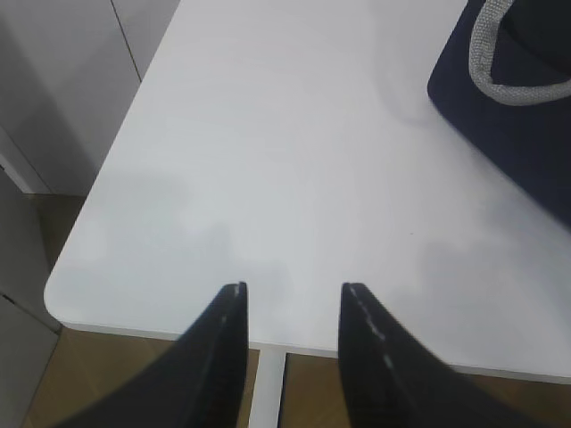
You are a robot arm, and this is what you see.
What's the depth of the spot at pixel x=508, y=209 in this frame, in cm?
~36.2 centimeters

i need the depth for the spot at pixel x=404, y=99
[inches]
~17.5 inches

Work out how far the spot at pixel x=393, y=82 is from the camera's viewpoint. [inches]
~18.0 inches

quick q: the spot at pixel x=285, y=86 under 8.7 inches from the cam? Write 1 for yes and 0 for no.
0

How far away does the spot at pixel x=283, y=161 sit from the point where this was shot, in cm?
~39.8 centimeters

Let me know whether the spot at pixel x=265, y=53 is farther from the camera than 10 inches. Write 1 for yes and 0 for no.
1

